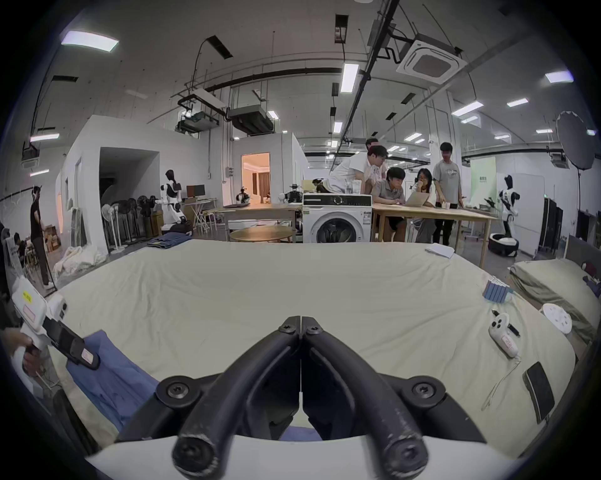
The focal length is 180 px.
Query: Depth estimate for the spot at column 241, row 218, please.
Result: ~162.1 centimetres
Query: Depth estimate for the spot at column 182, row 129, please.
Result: ~430.1 centimetres
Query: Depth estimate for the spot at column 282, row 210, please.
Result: ~155.7 centimetres
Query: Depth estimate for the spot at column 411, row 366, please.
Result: ~22.8 centimetres
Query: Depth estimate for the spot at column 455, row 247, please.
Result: ~198.6 centimetres
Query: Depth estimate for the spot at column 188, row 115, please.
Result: ~389.9 centimetres
